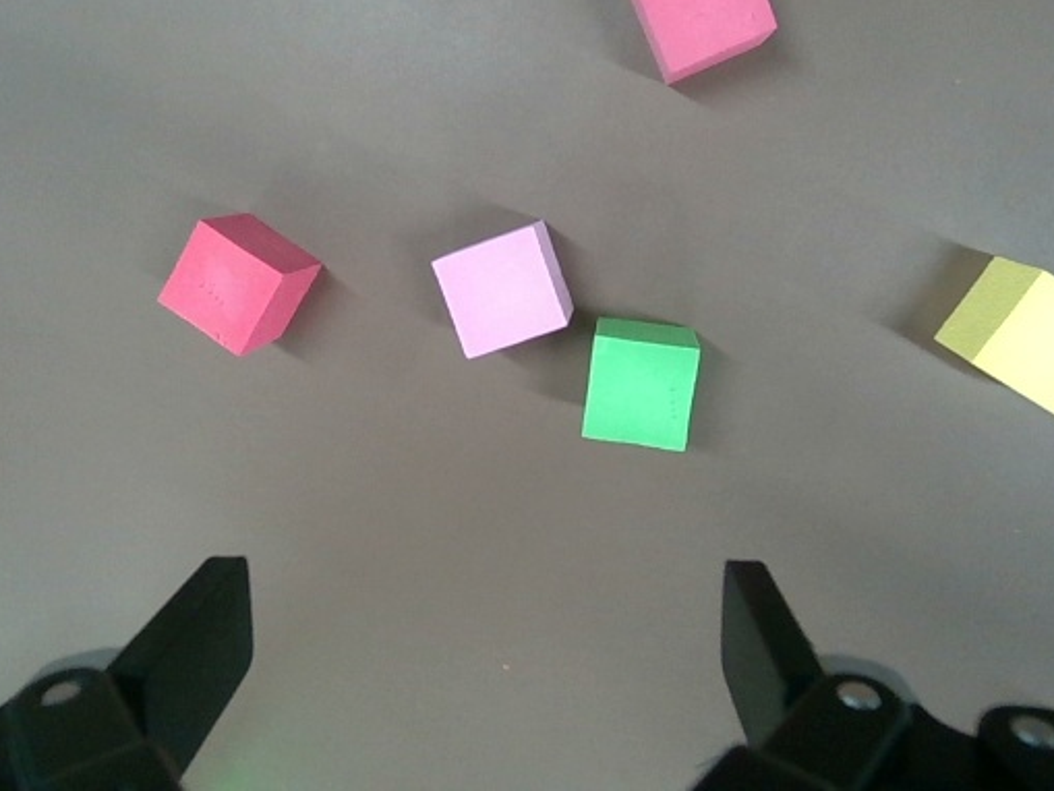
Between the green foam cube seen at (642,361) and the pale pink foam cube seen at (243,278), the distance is 240 millimeters.
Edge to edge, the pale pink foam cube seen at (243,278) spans 78 millimeters.
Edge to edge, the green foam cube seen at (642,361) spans 61 millimeters.
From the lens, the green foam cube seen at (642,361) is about 454 millimeters away.
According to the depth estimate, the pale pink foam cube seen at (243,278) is 477 millimeters from the camera.
